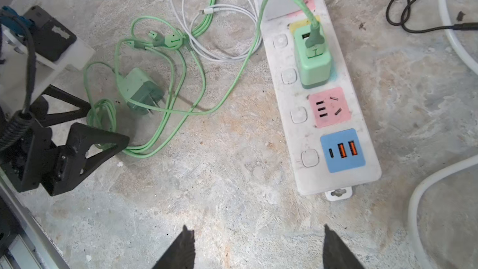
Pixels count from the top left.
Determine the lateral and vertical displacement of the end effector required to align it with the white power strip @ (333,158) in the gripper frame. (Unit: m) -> Right by 0.076 m, down by 0.037 m.
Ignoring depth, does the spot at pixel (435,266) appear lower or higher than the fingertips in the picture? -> Lower.
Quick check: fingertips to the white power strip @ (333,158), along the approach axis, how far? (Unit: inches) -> 4.2 in.
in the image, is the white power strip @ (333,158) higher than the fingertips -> Yes.
